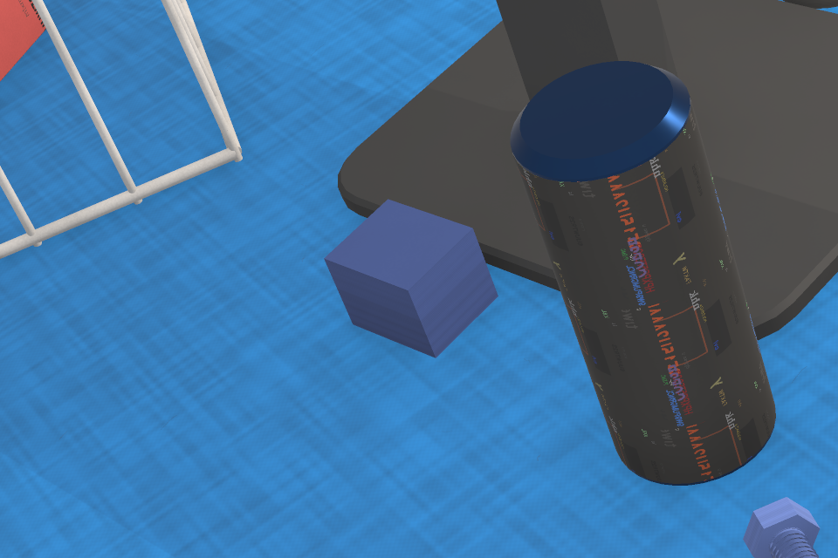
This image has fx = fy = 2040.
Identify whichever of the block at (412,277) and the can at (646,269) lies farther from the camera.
the block
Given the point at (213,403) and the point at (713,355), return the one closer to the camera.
the point at (713,355)
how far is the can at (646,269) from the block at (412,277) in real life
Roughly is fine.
about 15 cm
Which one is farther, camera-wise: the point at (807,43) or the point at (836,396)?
the point at (807,43)
